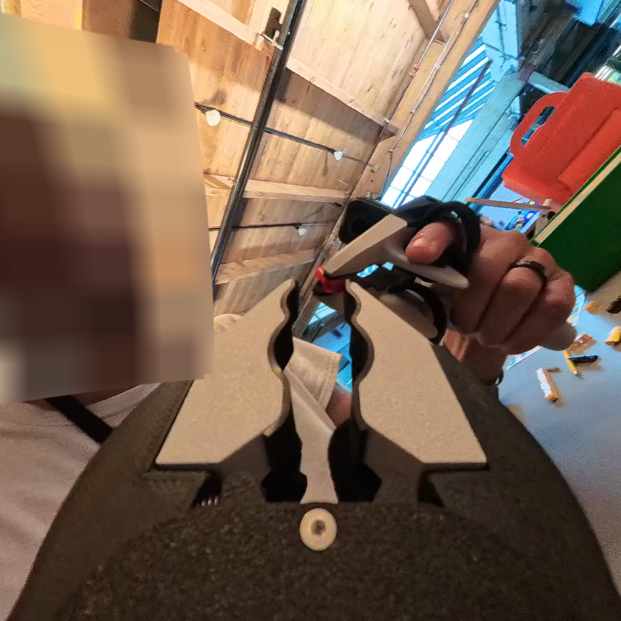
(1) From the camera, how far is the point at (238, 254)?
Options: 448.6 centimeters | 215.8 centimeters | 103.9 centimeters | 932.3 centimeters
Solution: 448.6 centimeters
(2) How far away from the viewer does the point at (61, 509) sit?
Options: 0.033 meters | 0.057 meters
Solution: 0.057 meters
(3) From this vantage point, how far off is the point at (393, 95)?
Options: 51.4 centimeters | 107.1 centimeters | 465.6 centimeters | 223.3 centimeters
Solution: 465.6 centimeters
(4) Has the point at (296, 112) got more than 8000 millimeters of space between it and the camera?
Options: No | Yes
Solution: No
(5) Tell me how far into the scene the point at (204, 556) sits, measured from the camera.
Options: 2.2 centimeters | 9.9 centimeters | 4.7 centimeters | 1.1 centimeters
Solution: 4.7 centimeters
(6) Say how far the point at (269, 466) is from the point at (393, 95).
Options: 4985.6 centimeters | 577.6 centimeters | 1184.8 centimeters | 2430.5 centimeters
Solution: 577.6 centimeters
